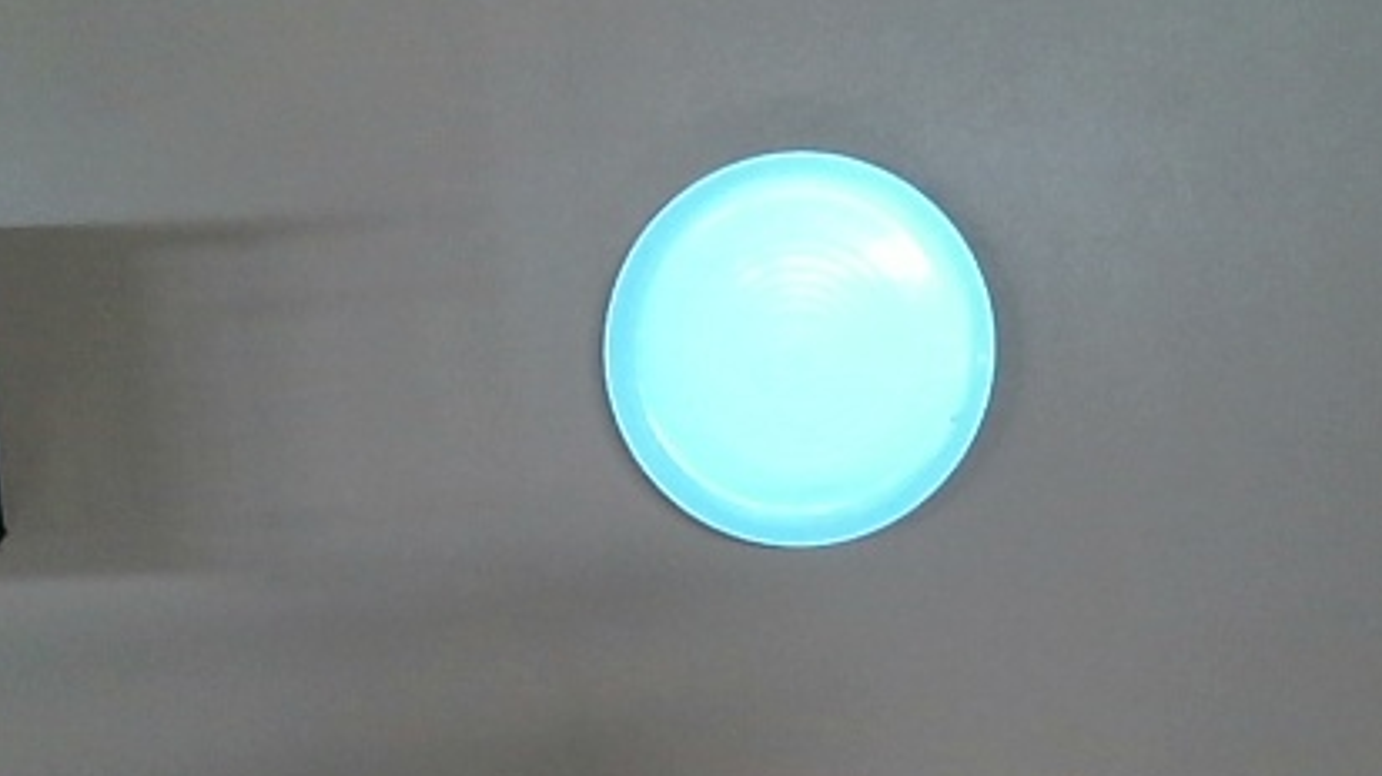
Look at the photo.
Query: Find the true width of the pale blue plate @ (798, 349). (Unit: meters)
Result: ~0.186m.
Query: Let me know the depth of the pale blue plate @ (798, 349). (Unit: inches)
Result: ~24.6in.
